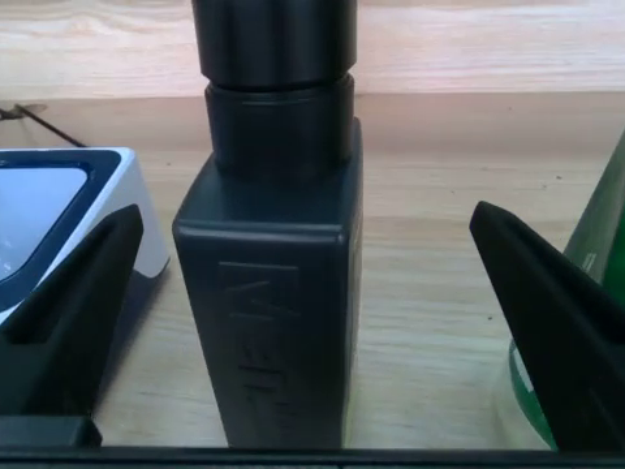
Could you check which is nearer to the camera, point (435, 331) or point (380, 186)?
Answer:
point (435, 331)
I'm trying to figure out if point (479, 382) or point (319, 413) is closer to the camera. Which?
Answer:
point (319, 413)
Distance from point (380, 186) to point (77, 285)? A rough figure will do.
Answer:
21 centimetres
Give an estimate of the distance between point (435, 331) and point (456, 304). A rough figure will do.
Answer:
2 centimetres
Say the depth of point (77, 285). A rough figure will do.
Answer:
9 centimetres
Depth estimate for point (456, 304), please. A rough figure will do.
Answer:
19 centimetres
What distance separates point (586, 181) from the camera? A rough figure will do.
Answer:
27 centimetres
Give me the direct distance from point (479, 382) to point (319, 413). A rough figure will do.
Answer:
9 centimetres
